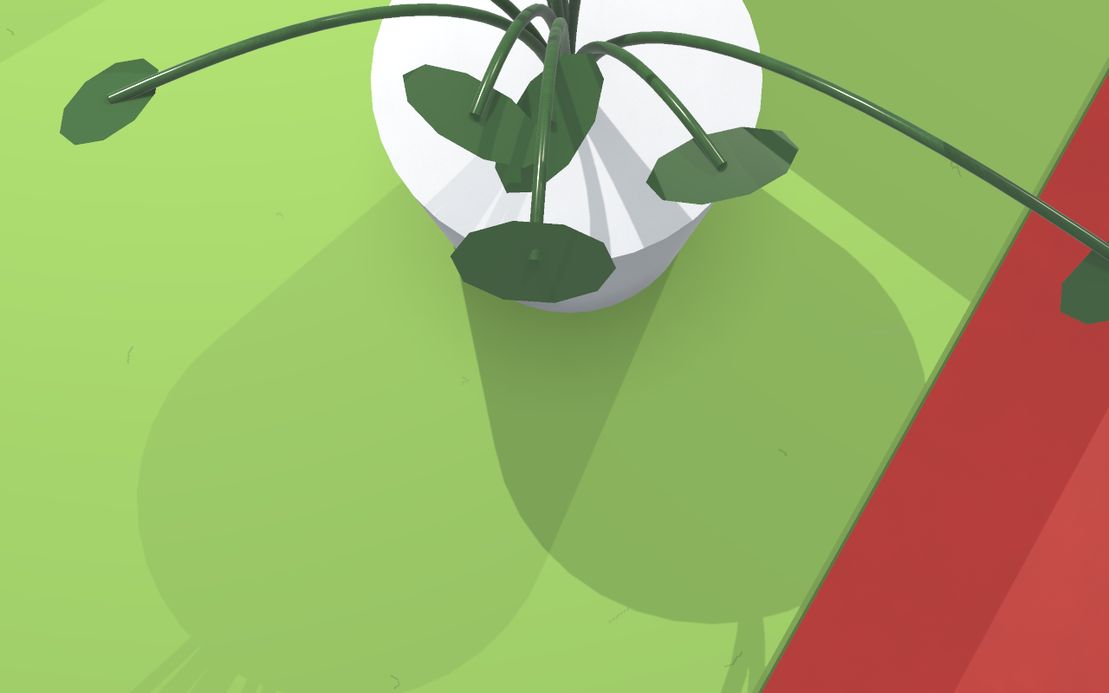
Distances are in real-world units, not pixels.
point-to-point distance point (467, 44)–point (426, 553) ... 7.8 in.
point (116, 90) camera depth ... 37.5 in.
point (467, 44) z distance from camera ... 43.9 in.
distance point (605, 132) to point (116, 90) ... 8.4 in.
